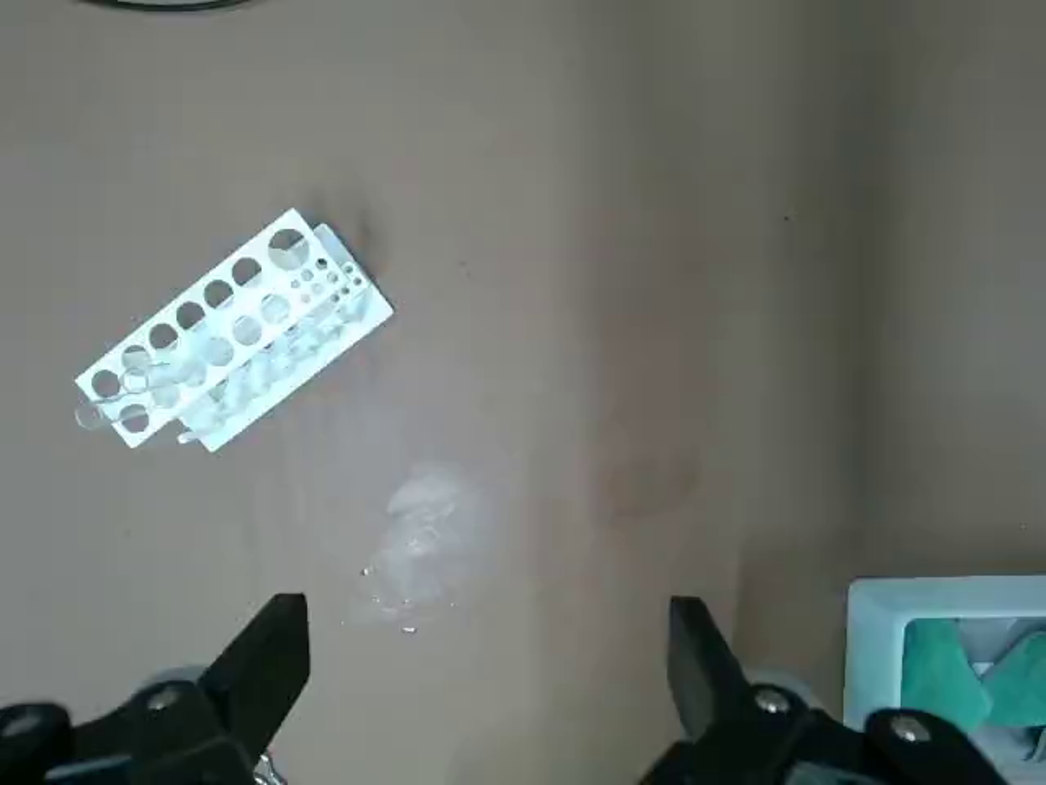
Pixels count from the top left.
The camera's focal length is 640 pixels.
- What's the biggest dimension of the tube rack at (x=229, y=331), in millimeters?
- 239 millimeters
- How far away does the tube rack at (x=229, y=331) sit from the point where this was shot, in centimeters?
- 48.8 centimeters
